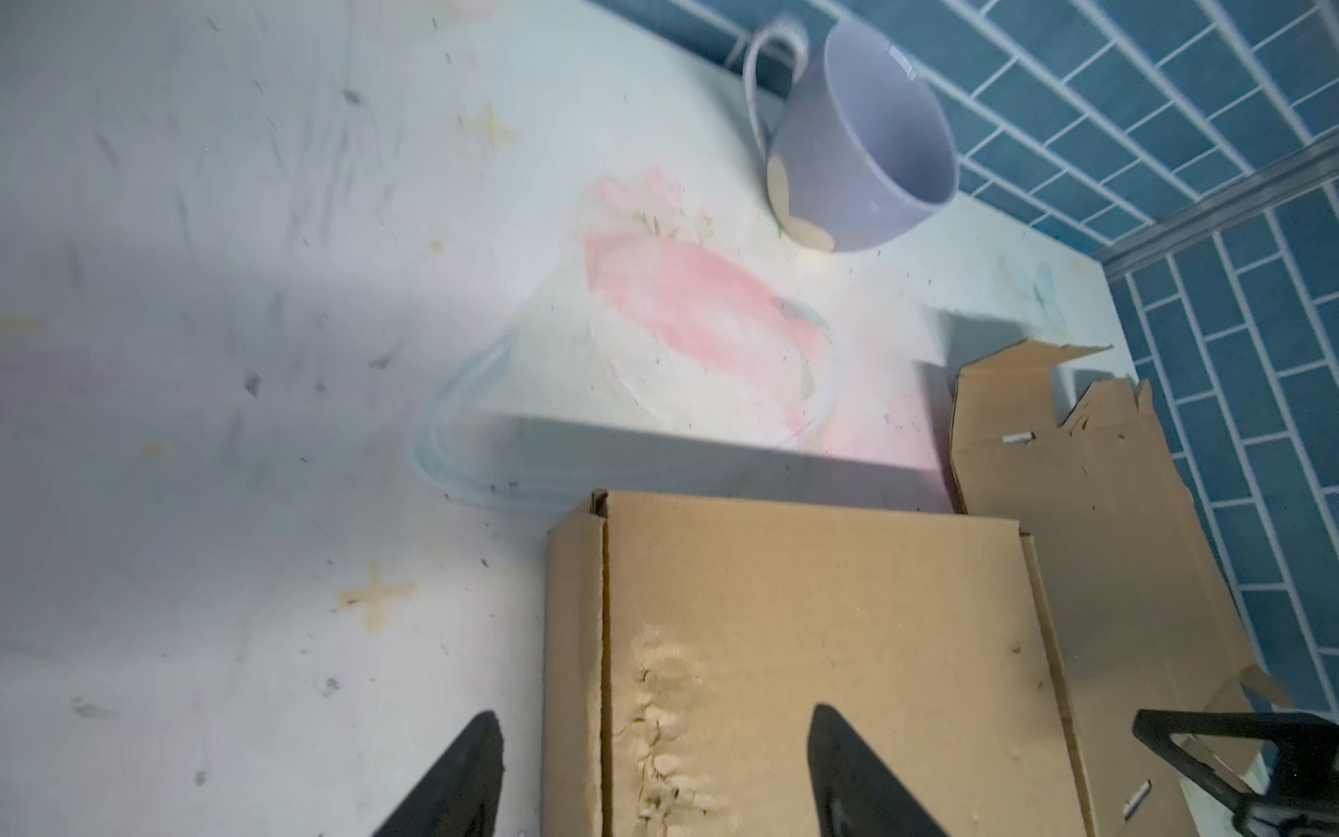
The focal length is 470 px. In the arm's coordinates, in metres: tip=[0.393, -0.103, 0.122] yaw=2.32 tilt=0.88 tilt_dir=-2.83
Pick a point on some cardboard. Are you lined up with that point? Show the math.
Cardboard: pixel (732, 612)
Where the gripper would land if lowered straight down: (516, 674)
Offset right in the picture ≈ 0.066 m
Offset up in the picture ≈ 0.022 m
Picture right, in the arm's axes = (cos(yaw), sin(yaw)) = (cos(2.32), sin(2.32)) = (-0.681, 0.732)
Picture up, in the arm's axes = (-sin(yaw), cos(yaw)) = (-0.732, -0.681)
Move = offset right * picture right + offset up * picture up = 0.066 * (-0.681, 0.732) + 0.022 * (-0.732, -0.681) = (-0.061, 0.033) m
Goal = tip + move = (0.393, -0.103) + (-0.061, 0.033) = (0.332, -0.070) m
Length of the move = sqrt((-0.061)^2 + 0.033^2) = 0.069 m
Lined up (within 0.02 m)? 0.069 >= 0.02, so no
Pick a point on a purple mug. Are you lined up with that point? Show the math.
Purple mug: pixel (858, 149)
Where the gripper would land if lowered straight down: (516, 674)
Offset right in the picture ≈ 0.143 m
Offset up in the picture ≈ 0.245 m
Picture right, in the arm's axes = (cos(yaw), sin(yaw)) = (cos(2.32), sin(2.32)) = (-0.681, 0.732)
Picture up, in the arm's axes = (-sin(yaw), cos(yaw)) = (-0.732, -0.681)
Move = offset right * picture right + offset up * picture up = 0.143 * (-0.681, 0.732) + 0.245 * (-0.732, -0.681) = (-0.277, -0.062) m
Goal = tip + move = (0.393, -0.103) + (-0.277, -0.062) = (0.116, -0.165) m
Length of the move = sqrt((-0.277)^2 + (-0.062)^2) = 0.284 m
Lined up (within 0.02 m)? 0.284 >= 0.02, so no
